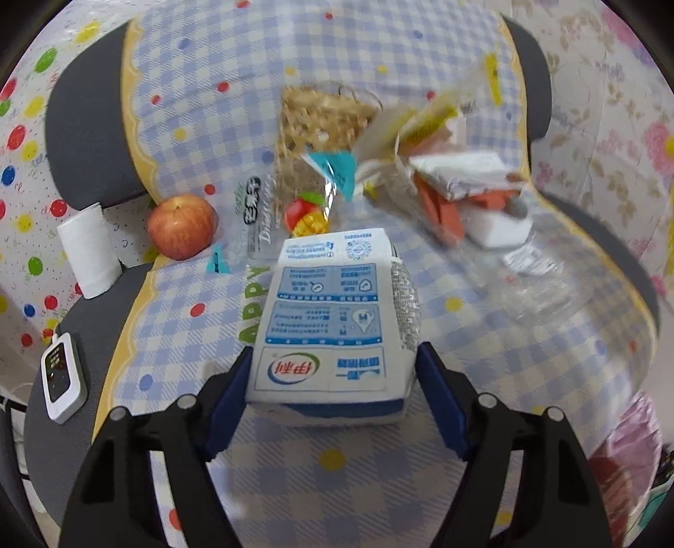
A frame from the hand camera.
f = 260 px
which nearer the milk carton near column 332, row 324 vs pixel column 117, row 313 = The milk carton near column 332, row 324
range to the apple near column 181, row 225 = 0.23 metres
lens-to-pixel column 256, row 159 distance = 0.25 metres
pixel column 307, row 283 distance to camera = 0.14 metres
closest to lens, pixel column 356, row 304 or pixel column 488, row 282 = Pixel column 356, row 304
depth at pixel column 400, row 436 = 0.11 metres
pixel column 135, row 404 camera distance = 0.14 metres
